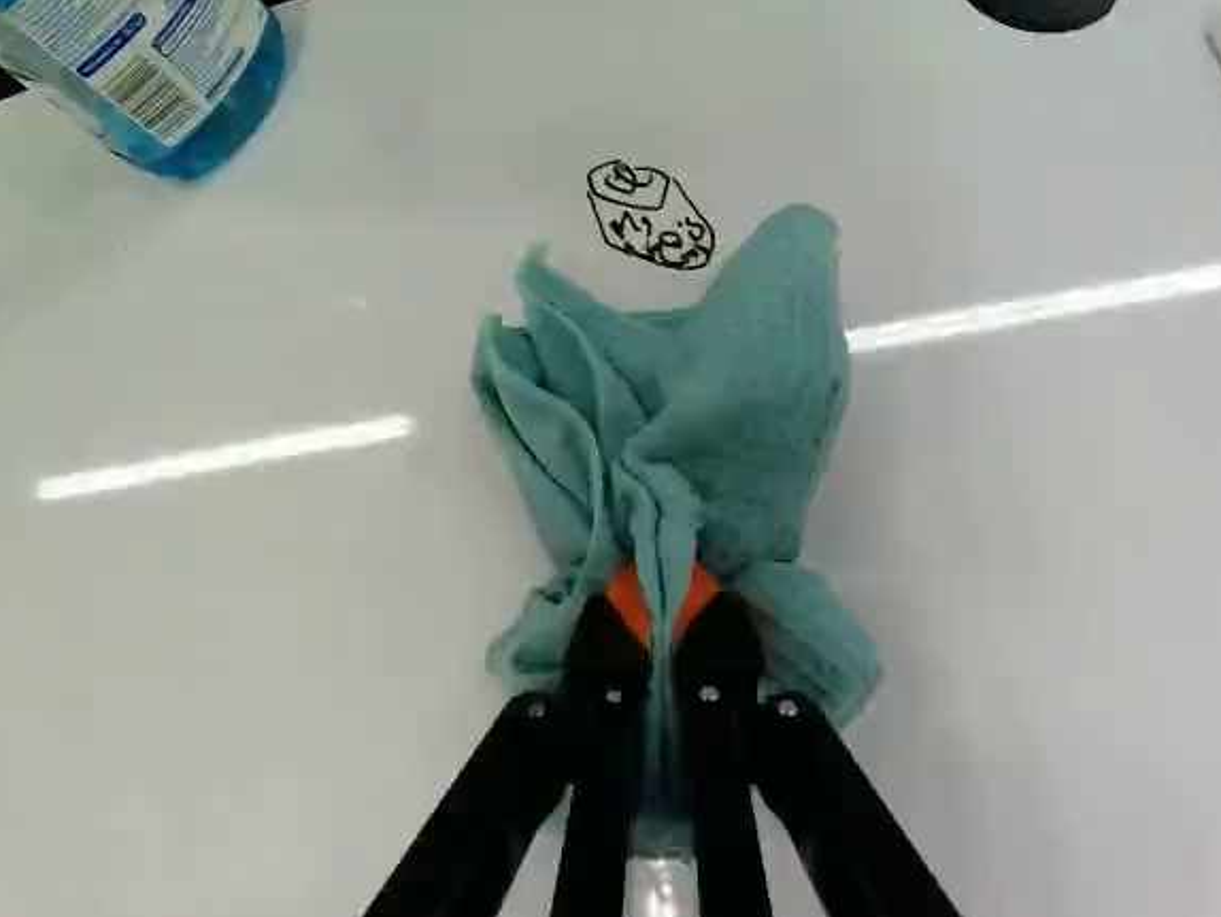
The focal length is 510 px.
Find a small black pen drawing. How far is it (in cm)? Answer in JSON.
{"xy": [651, 218], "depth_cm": 24.7}
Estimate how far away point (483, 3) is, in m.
0.27
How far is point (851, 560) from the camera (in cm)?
21.4
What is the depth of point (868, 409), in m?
0.22
